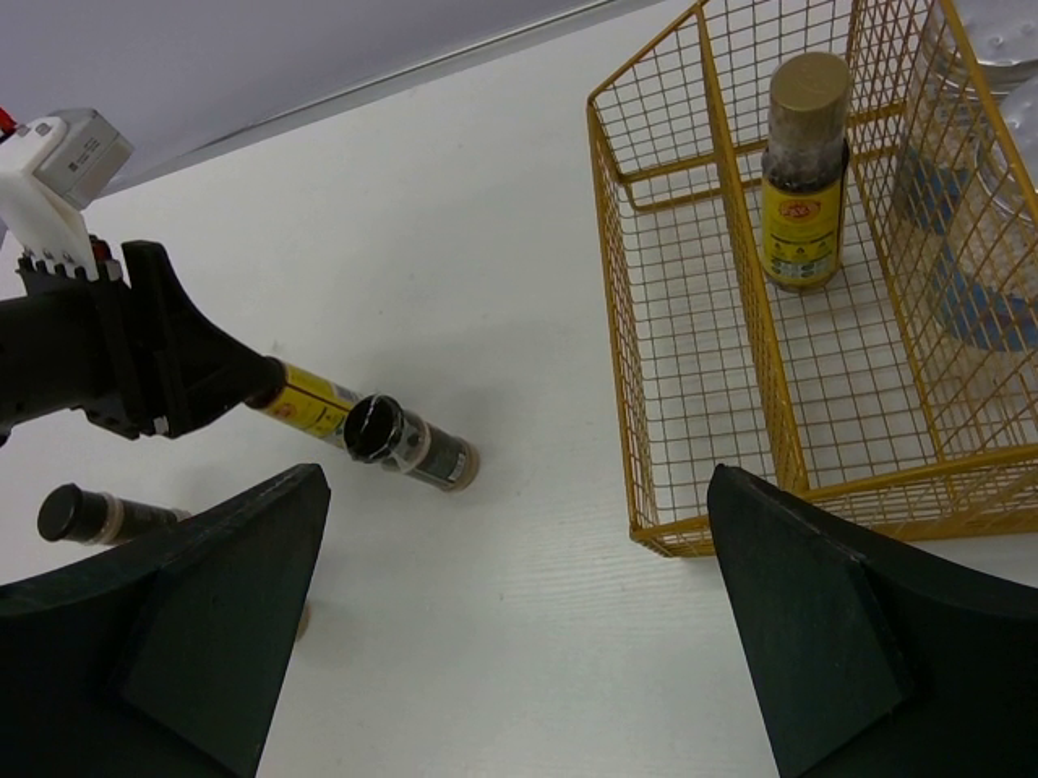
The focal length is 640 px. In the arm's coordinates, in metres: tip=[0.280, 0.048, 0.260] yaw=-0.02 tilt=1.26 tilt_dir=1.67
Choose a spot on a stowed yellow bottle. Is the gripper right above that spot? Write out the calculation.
Stowed yellow bottle: pixel (805, 169)
Where the gripper would land: (683, 575)
Error right in the picture ≈ 0.088 m
Error up in the picture ≈ 0.149 m
Picture right, in the arm's axes = (cos(yaw), sin(yaw)) = (cos(-0.02), sin(-0.02)) = (1.000, -0.020)
Picture up, in the arm's axes = (-sin(yaw), cos(yaw)) = (0.020, 1.000)
Move = error right × picture right + error up × picture up = 0.088 × (1.000, -0.020) + 0.149 × (0.020, 1.000) = (0.091, 0.147) m
Goal = tip + move = (0.280, 0.048) + (0.091, 0.147) = (0.371, 0.195) m
Length of the move = √(0.091² + 0.147²) = 0.173 m
Lined up (within 0.02 m)? 0.173 ≥ 0.02, so no
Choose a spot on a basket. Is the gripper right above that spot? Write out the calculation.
Basket: pixel (649, 537)
Where the gripper would land: (683, 575)
Error right in the picture ≈ 0.004 m
Error up in the picture ≈ 0.006 m
Picture right, in the arm's axes = (cos(yaw), sin(yaw)) = (cos(-0.02), sin(-0.02)) = (1.000, -0.020)
Picture up, in the arm's axes = (-sin(yaw), cos(yaw)) = (0.020, 1.000)
Move = error right × picture right + error up × picture up = 0.004 × (1.000, -0.020) + 0.006 × (0.020, 1.000) = (0.004, 0.006) m
Goal = tip + move = (0.280, 0.048) + (0.004, 0.006) = (0.284, 0.054) m
Length of the move = √(0.004² + 0.006²) = 0.007 m
Lined up (within 0.02 m)? 0.007 < 0.02, so yes
